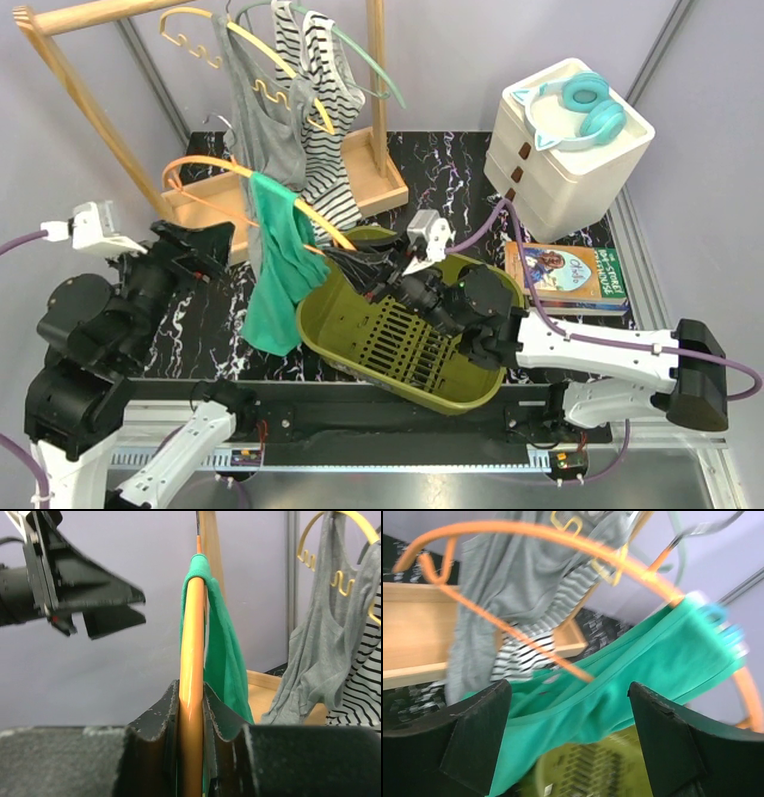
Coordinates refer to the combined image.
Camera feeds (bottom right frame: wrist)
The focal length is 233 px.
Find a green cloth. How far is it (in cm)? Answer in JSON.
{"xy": [621, 684], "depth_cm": 21.4}
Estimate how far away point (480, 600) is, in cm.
47.1
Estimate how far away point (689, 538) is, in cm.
73.1
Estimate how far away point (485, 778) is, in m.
0.11
